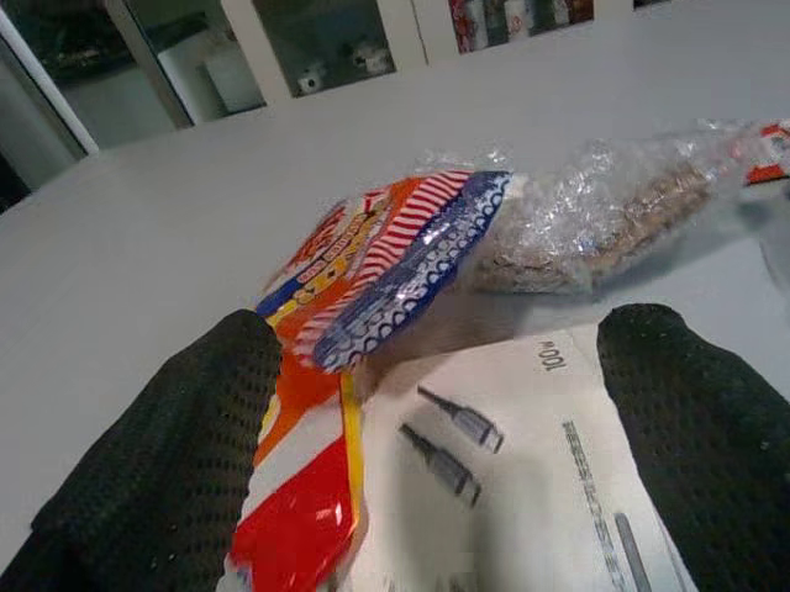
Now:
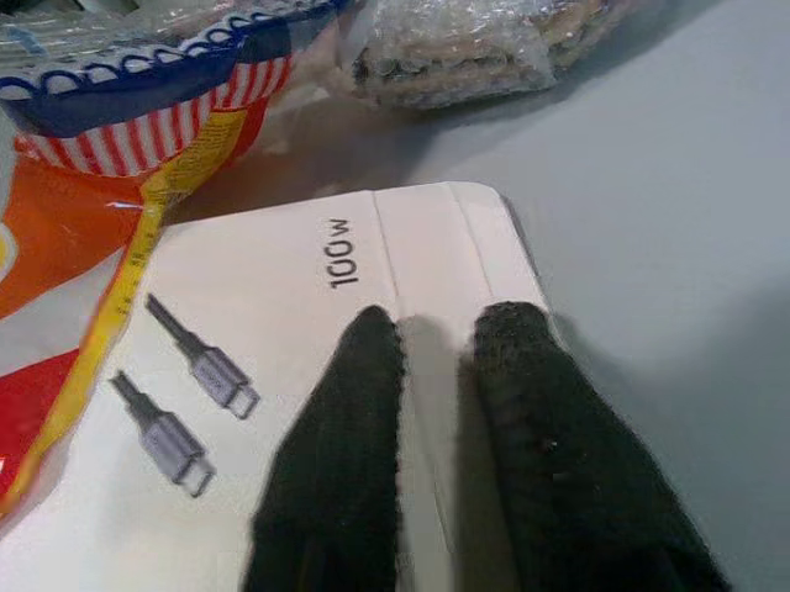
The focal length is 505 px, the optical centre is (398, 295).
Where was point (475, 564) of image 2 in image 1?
out of view
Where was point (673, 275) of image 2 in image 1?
hidden
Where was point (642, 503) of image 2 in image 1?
on the gripper
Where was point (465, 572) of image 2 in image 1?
out of view
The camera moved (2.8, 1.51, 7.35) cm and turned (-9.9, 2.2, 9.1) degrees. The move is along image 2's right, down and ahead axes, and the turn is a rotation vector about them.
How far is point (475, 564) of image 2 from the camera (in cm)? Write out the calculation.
Same point in image 1: out of view, so can't triangulate
Depth by eye ≈ 7.8 cm
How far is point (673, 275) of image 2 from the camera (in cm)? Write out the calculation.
Same point in image 1: hidden, so can't triangulate
Depth by eye ≈ 10.8 cm
